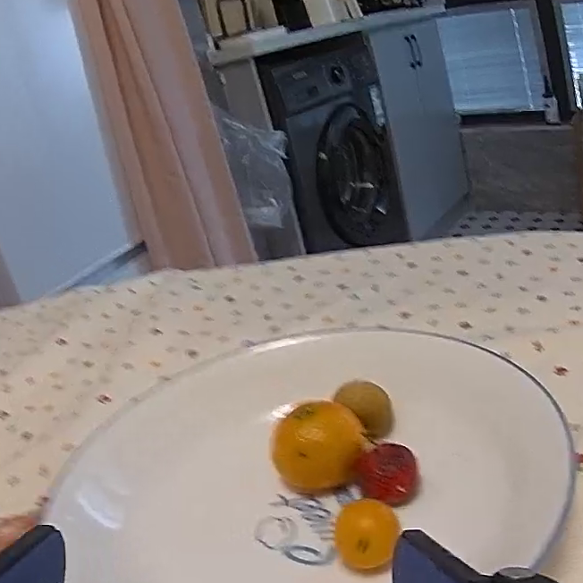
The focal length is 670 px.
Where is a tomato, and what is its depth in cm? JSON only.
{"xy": [386, 473], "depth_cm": 25.1}
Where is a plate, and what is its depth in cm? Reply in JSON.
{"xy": [172, 531], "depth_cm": 28.0}
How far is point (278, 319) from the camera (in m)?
0.459
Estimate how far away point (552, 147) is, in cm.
230.2
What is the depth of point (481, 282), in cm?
42.6
